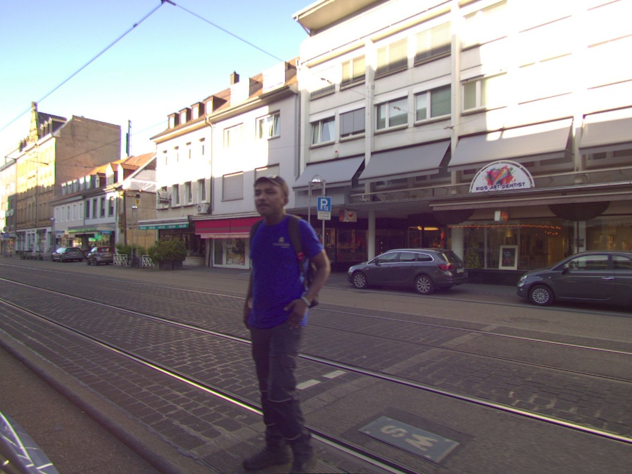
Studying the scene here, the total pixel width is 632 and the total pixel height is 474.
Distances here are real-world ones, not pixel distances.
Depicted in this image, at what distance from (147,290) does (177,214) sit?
19.6 m

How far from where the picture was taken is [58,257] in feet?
129

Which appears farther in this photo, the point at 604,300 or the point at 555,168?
the point at 555,168

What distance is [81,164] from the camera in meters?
57.7

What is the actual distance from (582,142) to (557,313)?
6595 millimetres

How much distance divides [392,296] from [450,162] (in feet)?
24.3

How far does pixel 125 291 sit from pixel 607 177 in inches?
656

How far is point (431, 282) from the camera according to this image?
1281cm

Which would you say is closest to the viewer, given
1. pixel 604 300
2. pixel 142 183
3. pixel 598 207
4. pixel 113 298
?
pixel 604 300

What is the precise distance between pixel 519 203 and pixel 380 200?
7.13m

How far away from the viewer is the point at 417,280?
13336mm

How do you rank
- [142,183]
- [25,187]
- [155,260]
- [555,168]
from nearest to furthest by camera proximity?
[555,168], [155,260], [142,183], [25,187]

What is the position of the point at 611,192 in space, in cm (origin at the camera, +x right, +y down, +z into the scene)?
(891, -132, 1163)

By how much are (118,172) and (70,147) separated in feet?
68.3

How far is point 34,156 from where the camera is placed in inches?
2415

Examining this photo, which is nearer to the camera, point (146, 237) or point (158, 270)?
point (158, 270)

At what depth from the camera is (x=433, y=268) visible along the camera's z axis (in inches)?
504

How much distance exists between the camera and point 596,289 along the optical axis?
9693 millimetres

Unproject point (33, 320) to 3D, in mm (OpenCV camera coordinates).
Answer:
(-5452, 1570, 7767)

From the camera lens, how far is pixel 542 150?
1348 cm

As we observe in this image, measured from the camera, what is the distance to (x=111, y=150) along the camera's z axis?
60.7 m

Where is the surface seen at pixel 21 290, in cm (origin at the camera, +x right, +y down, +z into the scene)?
(-1002, 177, 1367)
